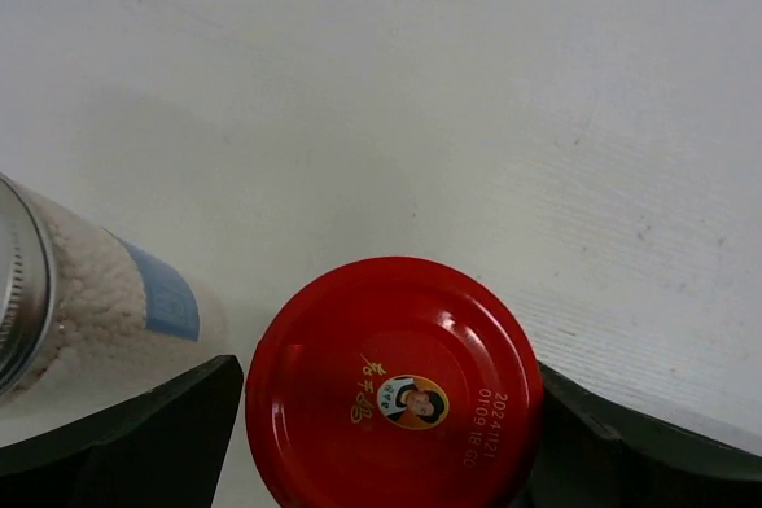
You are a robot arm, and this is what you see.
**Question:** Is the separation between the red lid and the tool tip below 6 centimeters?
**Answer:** yes

